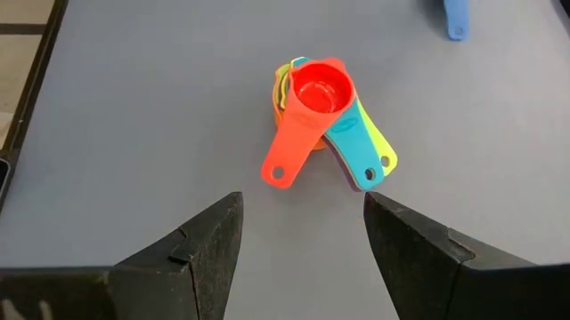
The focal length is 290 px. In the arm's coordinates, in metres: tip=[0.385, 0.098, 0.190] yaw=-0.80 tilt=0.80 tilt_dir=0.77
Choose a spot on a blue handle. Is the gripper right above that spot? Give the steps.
Blue handle: at (458, 25)
Going straight down, the gripper lands at: (295, 265)
Error right in the picture: about 0.232 m
Error up in the picture: about 0.317 m
Picture right, in the arm's axes = (cos(yaw), sin(yaw)) = (cos(-0.80), sin(-0.80)) = (0.697, -0.717)
Picture up, in the arm's axes = (-sin(yaw), cos(yaw)) = (0.717, 0.697)
Move = error right * picture right + error up * picture up = 0.232 * (0.697, -0.717) + 0.317 * (0.717, 0.697) = (0.389, 0.055) m
Goal = tip + move = (0.385, 0.098) + (0.389, 0.055) = (0.774, 0.153) m
Length of the move = sqrt(0.389^2 + 0.055^2) = 0.393 m
Lined up (within 0.02 m)? 0.393 >= 0.02, so no
